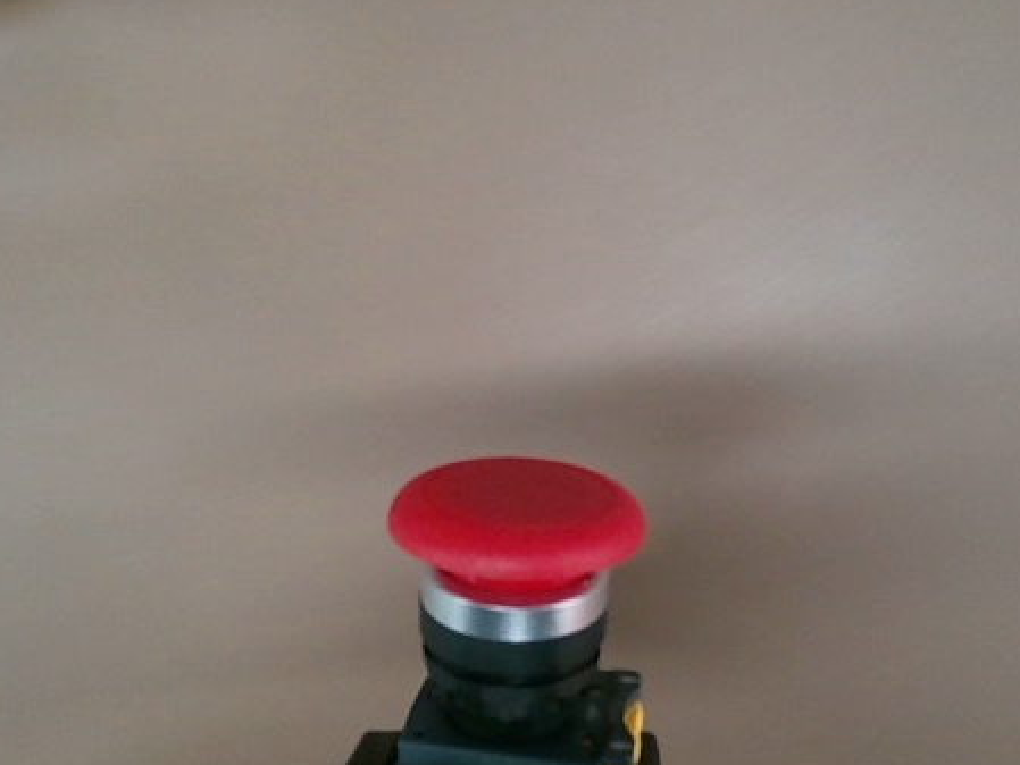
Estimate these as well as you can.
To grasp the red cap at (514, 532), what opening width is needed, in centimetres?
Close to 3.9 cm.
